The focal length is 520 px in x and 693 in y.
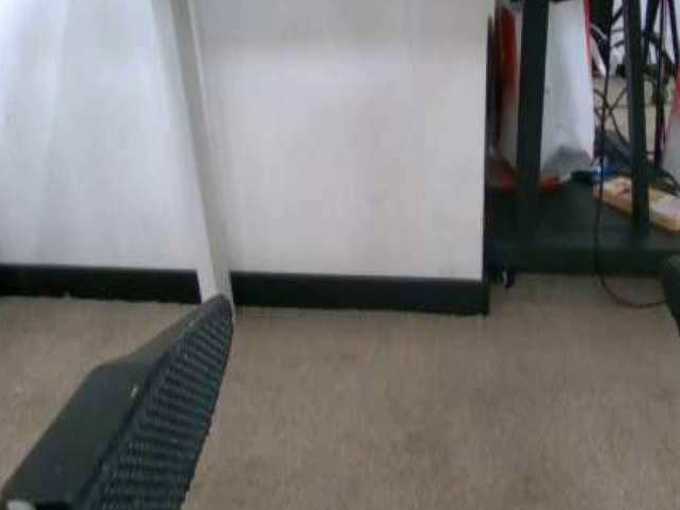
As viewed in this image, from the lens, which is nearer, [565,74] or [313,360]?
[313,360]

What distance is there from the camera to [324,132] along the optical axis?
2.714 ft

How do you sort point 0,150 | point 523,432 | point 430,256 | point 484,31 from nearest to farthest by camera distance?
1. point 523,432
2. point 484,31
3. point 430,256
4. point 0,150

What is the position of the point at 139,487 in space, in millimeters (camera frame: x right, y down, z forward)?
(-30, 26, 83)

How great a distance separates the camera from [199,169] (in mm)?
823

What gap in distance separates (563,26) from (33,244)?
1013 mm

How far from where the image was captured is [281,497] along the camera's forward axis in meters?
0.603

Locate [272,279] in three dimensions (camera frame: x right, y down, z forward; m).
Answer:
(-0.112, 0.032, 0.920)

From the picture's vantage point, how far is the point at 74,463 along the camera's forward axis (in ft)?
0.246

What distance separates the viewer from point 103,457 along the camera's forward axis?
76 mm

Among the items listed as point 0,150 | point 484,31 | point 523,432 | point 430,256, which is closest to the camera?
point 523,432

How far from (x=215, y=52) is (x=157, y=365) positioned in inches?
31.08

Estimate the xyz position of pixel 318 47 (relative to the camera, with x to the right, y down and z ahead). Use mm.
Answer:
(-29, -233, 789)

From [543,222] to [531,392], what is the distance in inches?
12.72

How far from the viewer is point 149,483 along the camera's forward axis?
0.085 metres

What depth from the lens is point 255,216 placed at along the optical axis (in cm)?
89.6

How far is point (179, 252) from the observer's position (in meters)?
0.954

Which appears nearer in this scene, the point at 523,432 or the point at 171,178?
the point at 523,432

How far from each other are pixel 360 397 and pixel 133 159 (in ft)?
1.626

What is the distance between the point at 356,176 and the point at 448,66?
0.193 m

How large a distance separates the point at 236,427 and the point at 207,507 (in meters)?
0.113

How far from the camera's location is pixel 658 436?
61.3 cm

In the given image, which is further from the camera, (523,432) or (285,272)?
(285,272)
